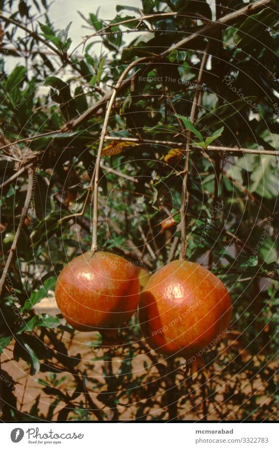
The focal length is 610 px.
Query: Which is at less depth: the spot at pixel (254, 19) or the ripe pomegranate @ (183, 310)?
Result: The ripe pomegranate @ (183, 310).
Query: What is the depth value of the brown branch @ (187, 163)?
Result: Roughly 610mm.
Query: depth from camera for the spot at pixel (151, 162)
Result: Roughly 818mm.
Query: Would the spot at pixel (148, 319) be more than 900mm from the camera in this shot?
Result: No.
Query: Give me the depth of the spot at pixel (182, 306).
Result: Roughly 550mm.
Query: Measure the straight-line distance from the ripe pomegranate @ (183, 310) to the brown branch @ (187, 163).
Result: Roughly 150mm.
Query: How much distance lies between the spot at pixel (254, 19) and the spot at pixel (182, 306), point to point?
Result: Roughly 324mm.
